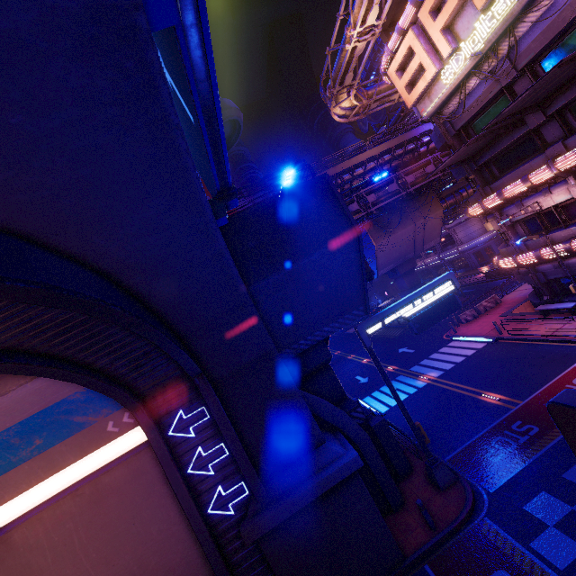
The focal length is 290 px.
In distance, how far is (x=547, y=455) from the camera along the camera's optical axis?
10.8 metres

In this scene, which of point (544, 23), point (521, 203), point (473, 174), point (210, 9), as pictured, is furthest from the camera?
point (210, 9)

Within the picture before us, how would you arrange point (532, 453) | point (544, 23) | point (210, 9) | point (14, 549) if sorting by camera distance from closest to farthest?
point (14, 549)
point (532, 453)
point (544, 23)
point (210, 9)

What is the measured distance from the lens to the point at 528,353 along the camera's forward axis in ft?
58.2

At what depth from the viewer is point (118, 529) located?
956 centimetres

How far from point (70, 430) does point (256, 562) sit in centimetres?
744

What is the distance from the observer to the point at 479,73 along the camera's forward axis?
57.2 feet

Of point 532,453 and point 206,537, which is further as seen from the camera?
point 532,453

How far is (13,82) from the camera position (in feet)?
7.00

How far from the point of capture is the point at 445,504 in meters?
10.9

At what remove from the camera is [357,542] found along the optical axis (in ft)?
31.6

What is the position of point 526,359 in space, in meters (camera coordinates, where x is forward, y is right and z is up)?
(17.23, 14.30, -4.28)

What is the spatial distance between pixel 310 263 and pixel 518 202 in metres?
17.5

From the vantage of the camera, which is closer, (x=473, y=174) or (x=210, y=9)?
(x=473, y=174)

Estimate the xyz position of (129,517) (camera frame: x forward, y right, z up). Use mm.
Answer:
(9672, -5335, -7692)

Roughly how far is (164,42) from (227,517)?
12.4 meters

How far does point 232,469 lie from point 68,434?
17.5 ft

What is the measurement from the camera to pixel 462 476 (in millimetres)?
11922

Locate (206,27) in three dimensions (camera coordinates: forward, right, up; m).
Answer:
(3.30, -0.93, 2.99)

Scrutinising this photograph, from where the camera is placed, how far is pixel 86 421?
924 centimetres

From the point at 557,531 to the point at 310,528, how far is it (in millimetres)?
7288

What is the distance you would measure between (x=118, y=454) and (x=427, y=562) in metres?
11.1

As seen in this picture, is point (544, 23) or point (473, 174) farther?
point (473, 174)
